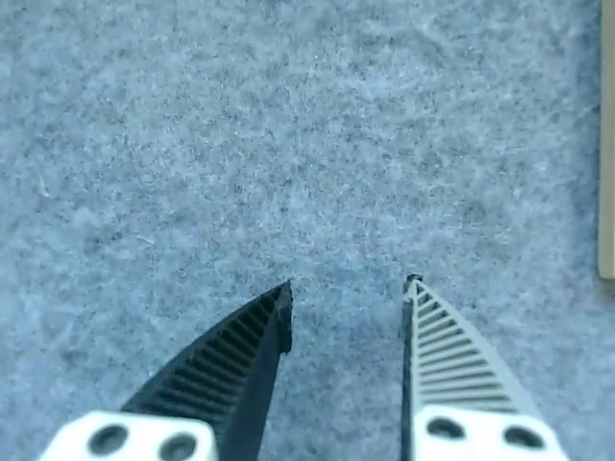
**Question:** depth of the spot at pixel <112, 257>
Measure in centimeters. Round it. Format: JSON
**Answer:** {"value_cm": 13}

